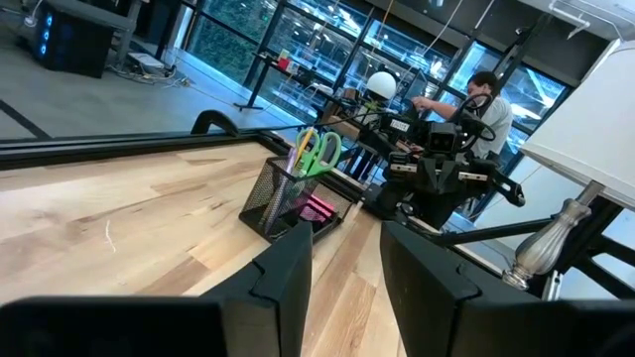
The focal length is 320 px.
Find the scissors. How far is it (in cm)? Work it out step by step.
Location: (312, 167)
Edge pixels: (318, 134), (318, 174)
Apparent size = 174 - 134 = 40 px
True size ≈ 6.0 cm
Depth = focal length * true size / apparent size = 320 * 6.0 / 40 = 48.0 cm
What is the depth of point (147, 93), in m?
3.310
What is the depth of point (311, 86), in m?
3.847
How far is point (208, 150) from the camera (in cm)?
63.5
